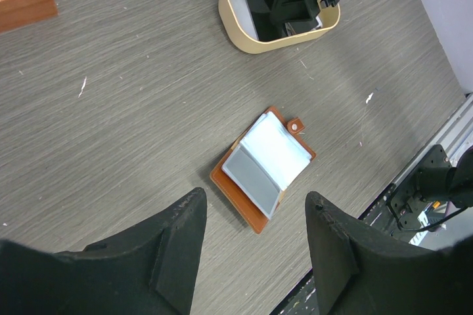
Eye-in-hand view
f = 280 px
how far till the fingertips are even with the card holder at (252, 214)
About 94 millimetres.
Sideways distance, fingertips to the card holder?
6 millimetres to the left.
